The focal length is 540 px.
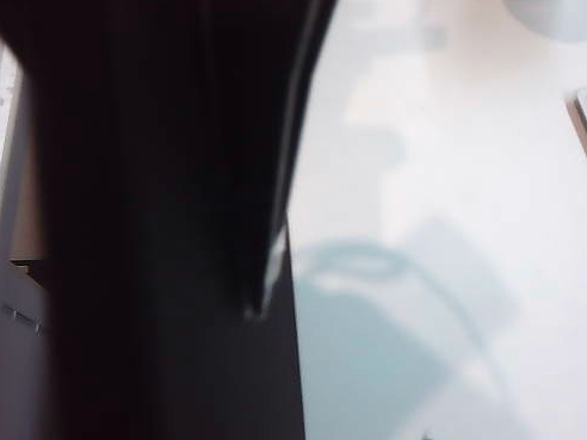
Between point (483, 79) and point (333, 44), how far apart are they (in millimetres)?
110

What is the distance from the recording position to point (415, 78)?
382mm

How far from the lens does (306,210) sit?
0.348m

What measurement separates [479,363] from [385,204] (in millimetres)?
112

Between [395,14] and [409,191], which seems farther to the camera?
[395,14]

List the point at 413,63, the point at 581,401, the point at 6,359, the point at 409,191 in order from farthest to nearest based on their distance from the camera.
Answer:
1. the point at 6,359
2. the point at 413,63
3. the point at 409,191
4. the point at 581,401

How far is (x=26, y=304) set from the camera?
0.636m

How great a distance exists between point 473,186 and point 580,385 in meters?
0.134

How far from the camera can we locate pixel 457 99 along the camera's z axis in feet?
1.230

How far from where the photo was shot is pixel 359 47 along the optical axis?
392 millimetres

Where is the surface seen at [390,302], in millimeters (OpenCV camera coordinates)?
(59, 50, 326)

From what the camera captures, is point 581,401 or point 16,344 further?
point 16,344

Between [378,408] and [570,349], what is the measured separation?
11.9 centimetres

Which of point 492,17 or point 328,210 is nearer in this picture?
point 328,210

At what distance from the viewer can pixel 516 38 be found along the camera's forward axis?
392mm

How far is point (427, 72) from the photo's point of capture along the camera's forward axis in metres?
0.383

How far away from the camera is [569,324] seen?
0.317 metres

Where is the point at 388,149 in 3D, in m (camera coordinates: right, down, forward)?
(0.064, -0.047, 0.362)

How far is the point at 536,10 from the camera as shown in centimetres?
40.1

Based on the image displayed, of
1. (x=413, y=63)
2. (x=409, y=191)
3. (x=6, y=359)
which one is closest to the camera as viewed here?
(x=409, y=191)

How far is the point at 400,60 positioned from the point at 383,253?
146 mm

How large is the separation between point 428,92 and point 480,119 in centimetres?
4.0

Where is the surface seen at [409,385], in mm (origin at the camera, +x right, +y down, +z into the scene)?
(67, 95, 308)
